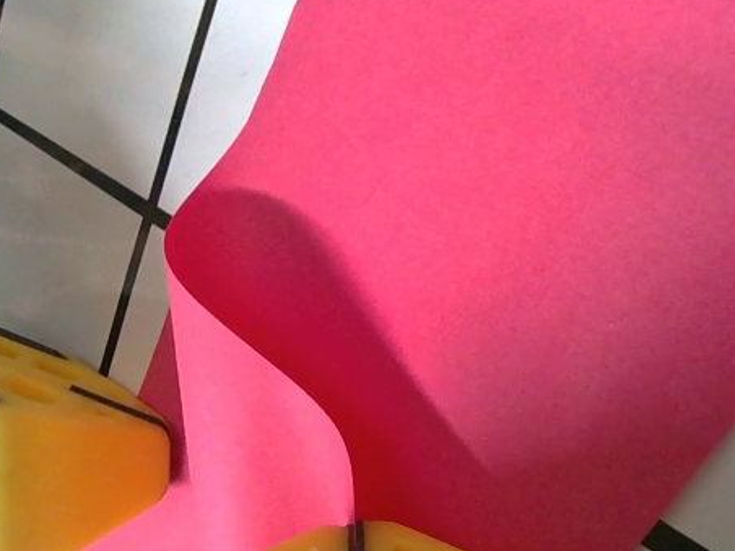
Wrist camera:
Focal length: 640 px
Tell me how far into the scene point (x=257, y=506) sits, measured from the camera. 10.7cm
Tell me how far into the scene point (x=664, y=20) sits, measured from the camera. 8.1cm
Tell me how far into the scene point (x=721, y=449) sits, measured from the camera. 7.3cm
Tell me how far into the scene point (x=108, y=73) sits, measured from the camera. 15.6cm
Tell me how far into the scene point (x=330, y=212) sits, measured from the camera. 11.0cm
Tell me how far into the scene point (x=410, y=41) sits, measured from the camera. 10.3cm
